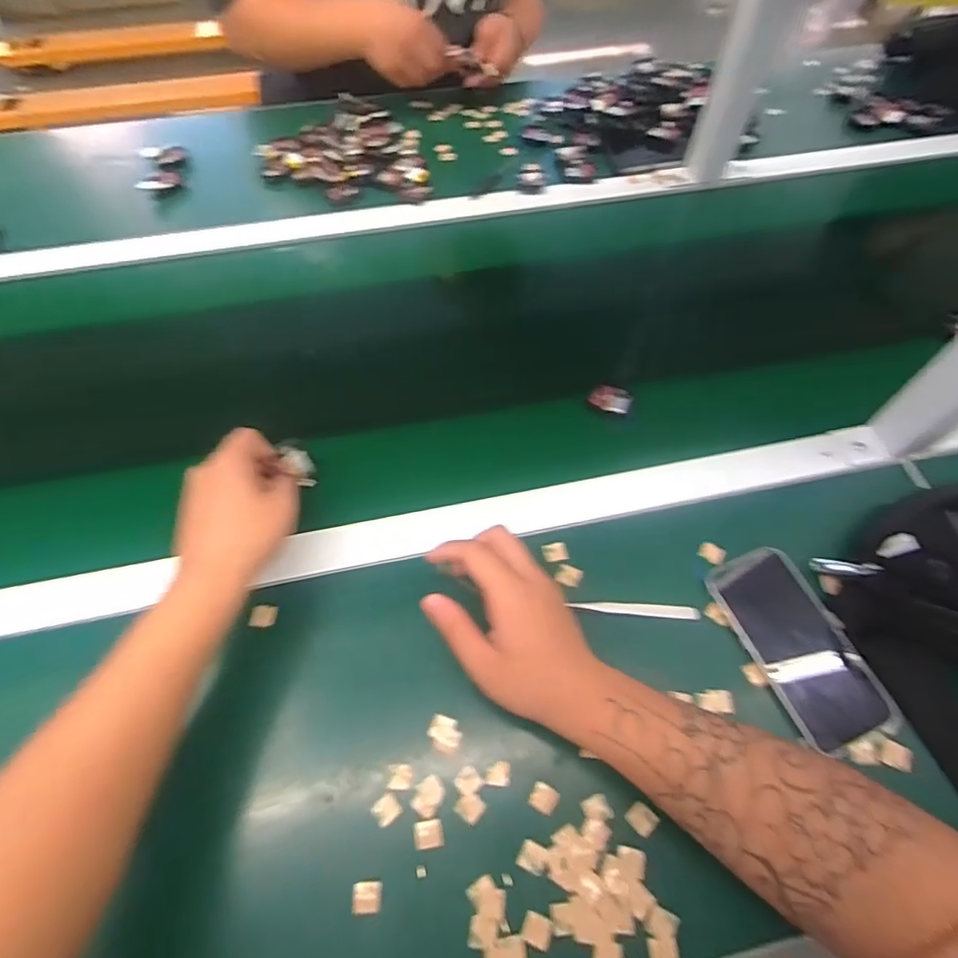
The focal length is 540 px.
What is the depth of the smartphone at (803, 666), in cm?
41.6
